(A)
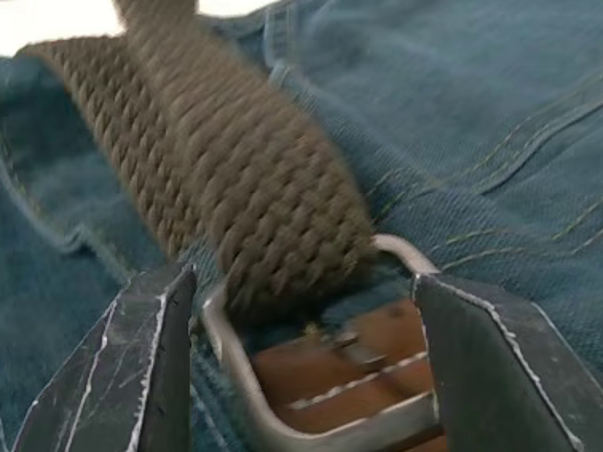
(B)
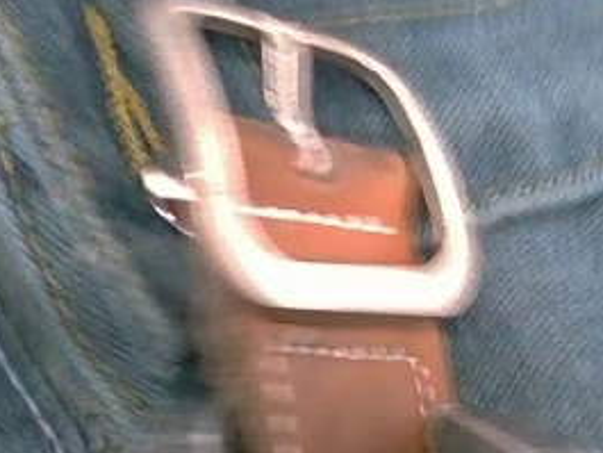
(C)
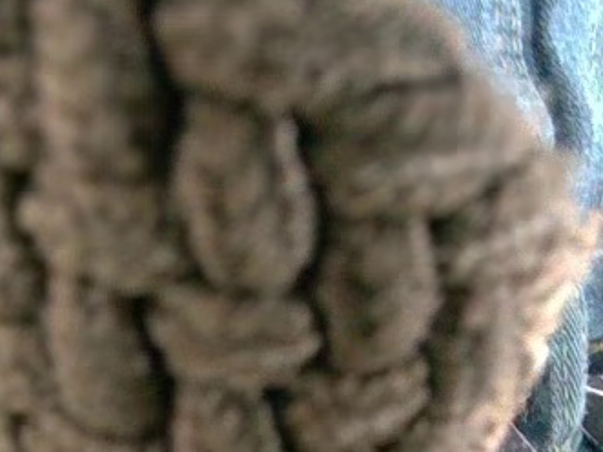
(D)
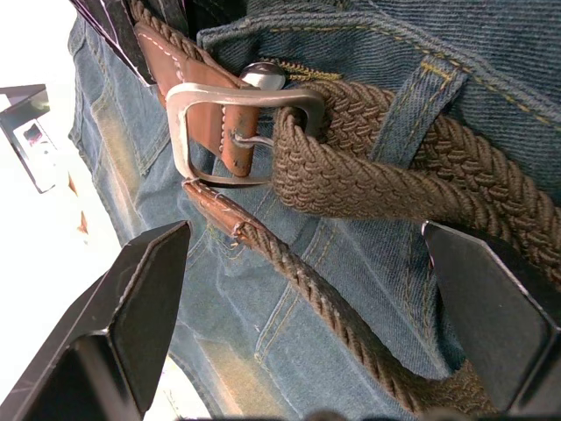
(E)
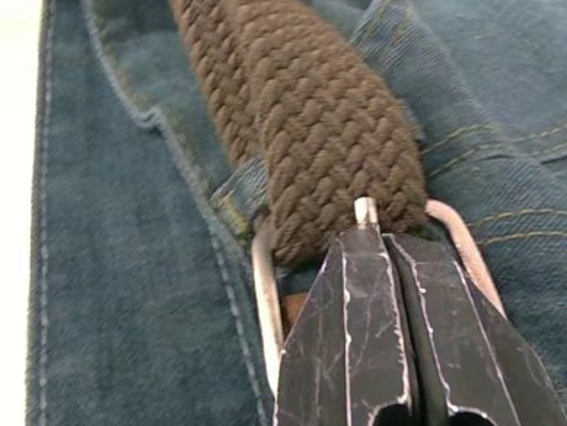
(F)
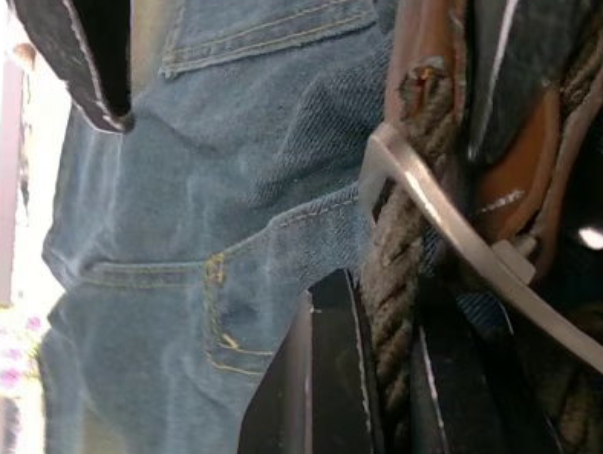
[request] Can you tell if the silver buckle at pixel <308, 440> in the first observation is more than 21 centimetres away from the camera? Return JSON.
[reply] {"estimate": false}
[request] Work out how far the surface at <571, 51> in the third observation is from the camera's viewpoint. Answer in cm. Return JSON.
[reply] {"estimate_cm": 15.6}
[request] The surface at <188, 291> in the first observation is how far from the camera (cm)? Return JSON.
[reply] {"estimate_cm": 9.5}
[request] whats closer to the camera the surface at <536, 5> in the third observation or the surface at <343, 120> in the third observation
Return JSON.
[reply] {"estimate": "surface at <343, 120> in the third observation"}
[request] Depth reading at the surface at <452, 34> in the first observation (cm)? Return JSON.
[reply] {"estimate_cm": 23.5}
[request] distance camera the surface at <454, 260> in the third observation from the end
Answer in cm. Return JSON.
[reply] {"estimate_cm": 8.5}
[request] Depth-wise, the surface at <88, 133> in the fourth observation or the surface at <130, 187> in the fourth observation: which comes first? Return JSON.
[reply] {"estimate": "surface at <130, 187> in the fourth observation"}
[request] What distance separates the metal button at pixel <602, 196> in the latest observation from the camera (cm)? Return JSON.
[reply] {"estimate_cm": 7.9}
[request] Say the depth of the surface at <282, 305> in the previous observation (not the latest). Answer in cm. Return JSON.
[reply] {"estimate_cm": 10.3}
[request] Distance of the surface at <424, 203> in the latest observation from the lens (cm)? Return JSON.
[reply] {"estimate_cm": 6.7}
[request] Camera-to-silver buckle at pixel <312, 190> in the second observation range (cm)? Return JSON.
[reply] {"estimate_cm": 11.1}
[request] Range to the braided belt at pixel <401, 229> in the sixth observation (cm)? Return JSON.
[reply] {"estimate_cm": 7.3}
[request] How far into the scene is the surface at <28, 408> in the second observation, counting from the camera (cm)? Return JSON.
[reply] {"estimate_cm": 10.1}
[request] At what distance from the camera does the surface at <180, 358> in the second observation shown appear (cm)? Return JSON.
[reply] {"estimate_cm": 10.2}
